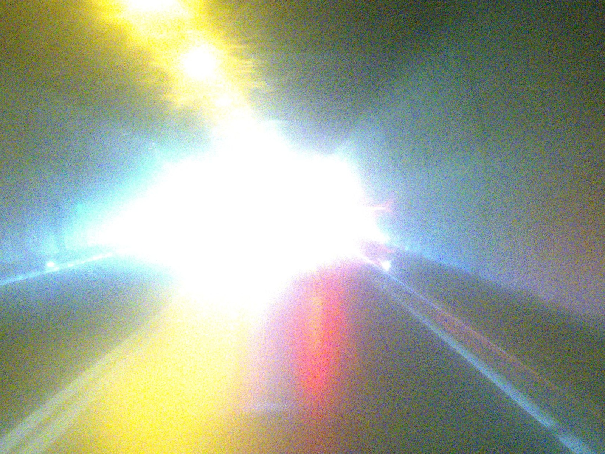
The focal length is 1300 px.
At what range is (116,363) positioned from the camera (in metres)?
12.5

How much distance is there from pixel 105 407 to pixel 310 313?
15820mm

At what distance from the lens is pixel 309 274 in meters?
25.4

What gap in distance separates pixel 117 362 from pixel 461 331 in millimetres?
4199

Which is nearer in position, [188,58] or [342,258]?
[342,258]

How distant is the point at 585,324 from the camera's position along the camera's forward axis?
47.0 feet

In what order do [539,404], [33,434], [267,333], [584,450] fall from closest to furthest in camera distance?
[584,450] < [33,434] < [539,404] < [267,333]

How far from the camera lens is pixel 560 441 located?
327 inches

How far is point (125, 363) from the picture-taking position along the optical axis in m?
12.3

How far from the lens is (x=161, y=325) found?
16275mm

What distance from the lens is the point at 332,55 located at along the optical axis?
1266 inches

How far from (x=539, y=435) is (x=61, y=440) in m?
3.08

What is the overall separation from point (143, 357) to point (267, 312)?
489 inches

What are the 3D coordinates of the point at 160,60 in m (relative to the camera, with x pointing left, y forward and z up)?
(3.51, 31.93, 4.07)

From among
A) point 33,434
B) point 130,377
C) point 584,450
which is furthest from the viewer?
point 130,377

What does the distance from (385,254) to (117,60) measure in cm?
1011

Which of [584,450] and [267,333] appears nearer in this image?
[584,450]

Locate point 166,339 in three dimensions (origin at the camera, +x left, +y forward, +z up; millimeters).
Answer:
(1549, 14776, -1269)

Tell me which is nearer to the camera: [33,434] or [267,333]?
[33,434]

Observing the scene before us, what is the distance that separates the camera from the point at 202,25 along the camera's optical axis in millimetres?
24761

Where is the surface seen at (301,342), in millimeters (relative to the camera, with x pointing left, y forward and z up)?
(25, 25586, -2269)

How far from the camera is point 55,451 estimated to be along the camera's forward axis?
806 cm

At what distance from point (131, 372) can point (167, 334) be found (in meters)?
3.50
